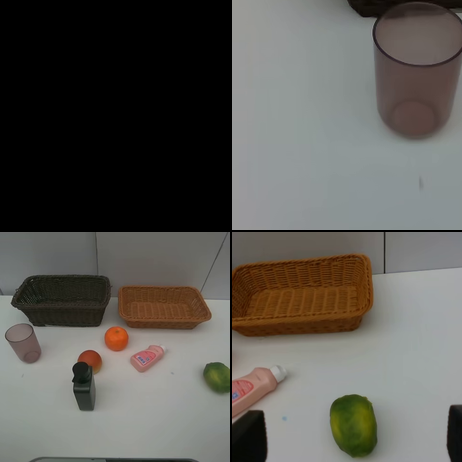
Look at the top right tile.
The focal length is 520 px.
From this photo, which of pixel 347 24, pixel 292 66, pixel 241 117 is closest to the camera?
pixel 241 117

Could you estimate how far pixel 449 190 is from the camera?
398 mm

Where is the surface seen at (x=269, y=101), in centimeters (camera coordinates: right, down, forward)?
(-6.6, -1.2, 46.5)

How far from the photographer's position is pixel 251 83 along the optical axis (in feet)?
1.574

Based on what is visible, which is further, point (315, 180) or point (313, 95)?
point (313, 95)

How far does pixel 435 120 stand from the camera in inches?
16.20

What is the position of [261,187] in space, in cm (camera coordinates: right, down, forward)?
(-6.5, 5.6, 41.0)

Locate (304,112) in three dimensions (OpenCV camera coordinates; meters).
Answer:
(-0.036, -0.002, 0.455)

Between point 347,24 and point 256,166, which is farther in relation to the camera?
point 347,24

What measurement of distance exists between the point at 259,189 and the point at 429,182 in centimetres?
13.1

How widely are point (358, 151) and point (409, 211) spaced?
6.8 centimetres

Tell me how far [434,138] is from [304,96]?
0.120m

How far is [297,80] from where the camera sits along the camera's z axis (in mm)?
479

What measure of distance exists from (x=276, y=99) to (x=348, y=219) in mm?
135

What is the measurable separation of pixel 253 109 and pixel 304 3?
0.141 metres

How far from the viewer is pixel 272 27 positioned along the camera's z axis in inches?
20.65

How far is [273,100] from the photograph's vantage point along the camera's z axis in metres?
0.465

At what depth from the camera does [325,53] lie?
499 mm

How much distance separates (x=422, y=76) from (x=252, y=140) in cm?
16.0

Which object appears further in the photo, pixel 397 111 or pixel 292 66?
pixel 292 66

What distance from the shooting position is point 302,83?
0.477m

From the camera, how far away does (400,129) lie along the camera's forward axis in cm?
42.1

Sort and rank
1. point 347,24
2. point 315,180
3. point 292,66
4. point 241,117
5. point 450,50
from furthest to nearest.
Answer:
point 347,24 → point 292,66 → point 241,117 → point 315,180 → point 450,50
